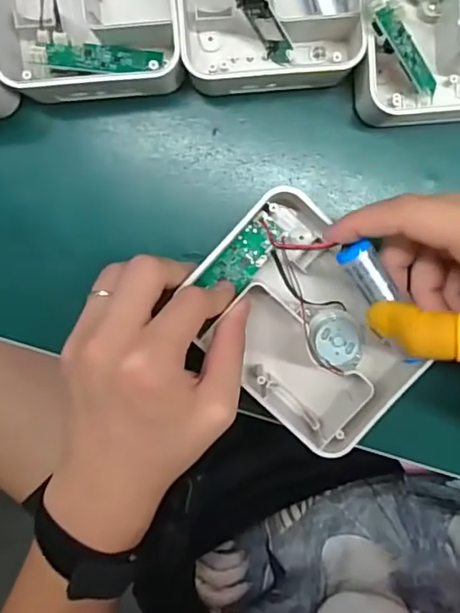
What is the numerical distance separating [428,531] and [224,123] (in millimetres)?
287

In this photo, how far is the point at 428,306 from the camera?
0.865ft

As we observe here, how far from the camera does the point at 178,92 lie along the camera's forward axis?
31.2cm

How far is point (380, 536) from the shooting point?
14.42 inches

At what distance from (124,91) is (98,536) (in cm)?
23.8

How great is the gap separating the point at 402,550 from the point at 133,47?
0.35 metres

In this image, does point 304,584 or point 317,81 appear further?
point 304,584

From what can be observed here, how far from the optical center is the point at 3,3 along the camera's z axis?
0.28 meters

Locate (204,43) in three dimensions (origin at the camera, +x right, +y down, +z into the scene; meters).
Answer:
(-0.014, -0.155, 0.300)

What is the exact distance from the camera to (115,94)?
30.1 centimetres

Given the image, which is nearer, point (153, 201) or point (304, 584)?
point (153, 201)

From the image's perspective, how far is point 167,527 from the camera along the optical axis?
0.31 meters

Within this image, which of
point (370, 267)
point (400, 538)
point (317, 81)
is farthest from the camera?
point (400, 538)

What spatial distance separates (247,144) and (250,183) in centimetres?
2.4

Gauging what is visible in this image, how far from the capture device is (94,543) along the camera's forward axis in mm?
274

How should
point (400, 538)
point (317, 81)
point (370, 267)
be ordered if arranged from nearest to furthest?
1. point (370, 267)
2. point (317, 81)
3. point (400, 538)

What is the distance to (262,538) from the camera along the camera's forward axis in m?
0.42

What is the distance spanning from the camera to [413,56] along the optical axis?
275mm

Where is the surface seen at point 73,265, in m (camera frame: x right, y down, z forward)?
(-0.098, -0.028, 0.338)

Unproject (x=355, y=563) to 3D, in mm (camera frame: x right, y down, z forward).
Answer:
(86, 171, 370)

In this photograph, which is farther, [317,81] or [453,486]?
[453,486]

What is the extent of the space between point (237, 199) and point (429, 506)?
9.20 inches

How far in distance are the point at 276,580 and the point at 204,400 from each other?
0.21 meters
